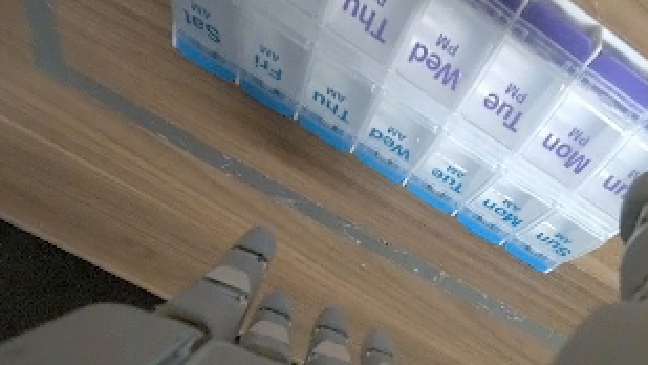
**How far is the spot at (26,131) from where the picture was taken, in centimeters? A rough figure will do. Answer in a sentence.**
From where the picture was taken, the spot at (26,131) is about 39 centimeters away.

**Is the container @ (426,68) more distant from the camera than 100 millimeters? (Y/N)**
Y

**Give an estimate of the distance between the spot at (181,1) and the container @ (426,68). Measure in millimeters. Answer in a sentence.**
The direct distance between the spot at (181,1) and the container @ (426,68) works out to 106 millimeters.

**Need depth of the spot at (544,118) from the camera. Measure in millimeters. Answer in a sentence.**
Relative to the camera, the spot at (544,118) sits at a depth of 181 millimeters.

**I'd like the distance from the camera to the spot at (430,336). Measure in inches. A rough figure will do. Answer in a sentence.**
The z-distance from the camera to the spot at (430,336) is 14 inches.

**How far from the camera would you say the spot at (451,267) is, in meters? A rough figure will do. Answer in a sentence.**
The camera sees the spot at (451,267) at a depth of 0.30 meters.

